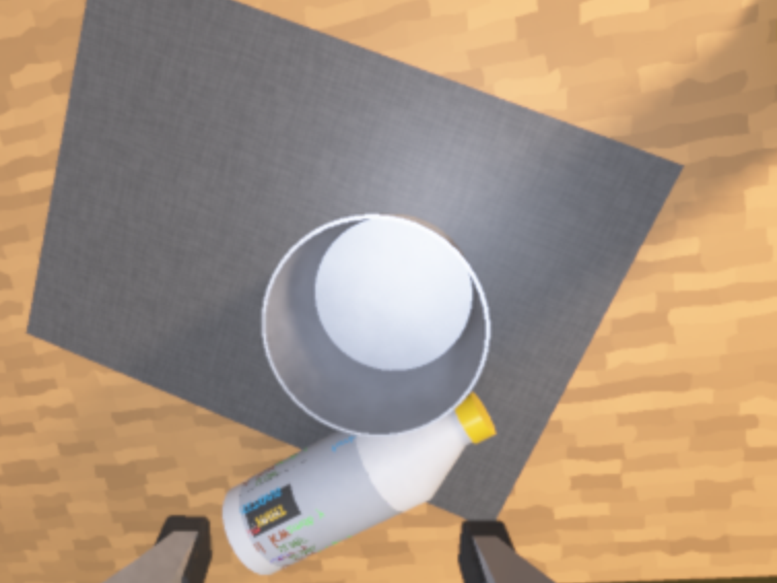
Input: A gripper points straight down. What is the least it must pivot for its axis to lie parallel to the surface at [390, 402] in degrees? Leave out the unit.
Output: 4
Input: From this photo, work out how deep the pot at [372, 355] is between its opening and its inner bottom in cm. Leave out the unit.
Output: 9.3
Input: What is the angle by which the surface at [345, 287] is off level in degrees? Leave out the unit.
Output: 0
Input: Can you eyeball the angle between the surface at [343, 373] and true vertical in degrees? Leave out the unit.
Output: 4
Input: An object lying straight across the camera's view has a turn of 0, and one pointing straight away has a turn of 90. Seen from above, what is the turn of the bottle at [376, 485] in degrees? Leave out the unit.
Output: 32
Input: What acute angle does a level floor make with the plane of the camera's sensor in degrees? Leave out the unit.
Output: 13
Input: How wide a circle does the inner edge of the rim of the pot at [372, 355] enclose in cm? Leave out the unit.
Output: 11.6
